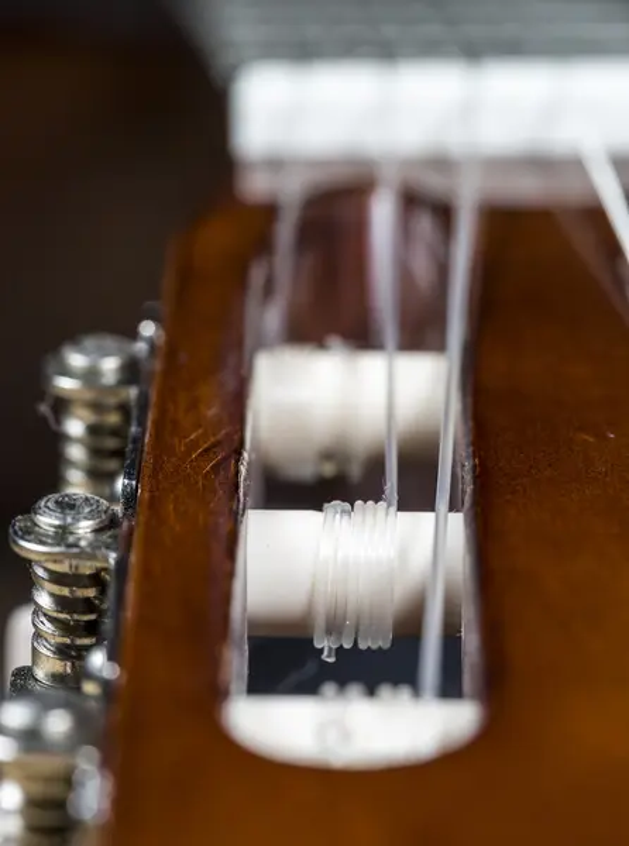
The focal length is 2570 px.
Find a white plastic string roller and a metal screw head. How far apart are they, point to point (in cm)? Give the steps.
White plastic string roller: at (342, 408), depth ≈ 23.3 cm
Metal screw head: at (93, 368), depth ≈ 23.9 cm
Difference in the image plane ≈ 2.3 cm
Depth difference = 23.9 - 23.3 = 0.6 cm
Total distance = √(difference in the image plane² + depth difference²) = √(2.3² + 0.6²) = 2.4 cm
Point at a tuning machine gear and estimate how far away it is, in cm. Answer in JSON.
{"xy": [65, 581], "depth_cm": 20.4}
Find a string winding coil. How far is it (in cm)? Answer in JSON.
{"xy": [351, 575], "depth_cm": 20.3}
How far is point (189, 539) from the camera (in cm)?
20.0
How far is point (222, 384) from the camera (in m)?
0.231
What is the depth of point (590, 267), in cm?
26.2
